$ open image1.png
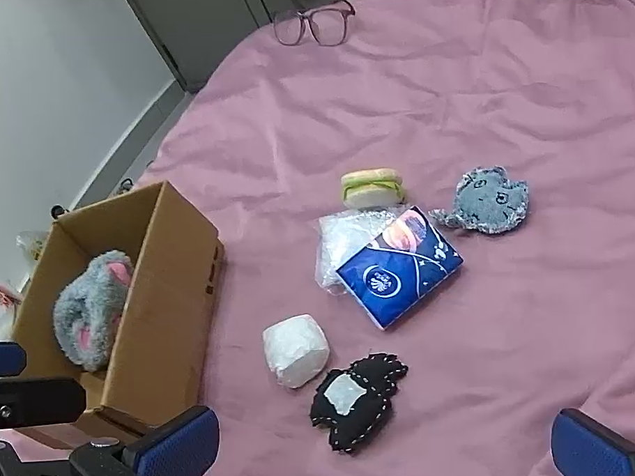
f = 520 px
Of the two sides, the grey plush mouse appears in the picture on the right.
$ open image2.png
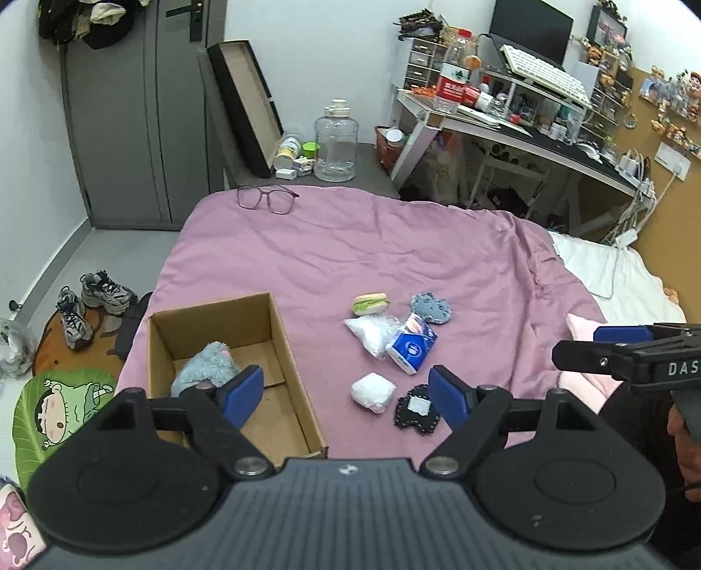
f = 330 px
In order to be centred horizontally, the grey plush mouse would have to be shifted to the right.
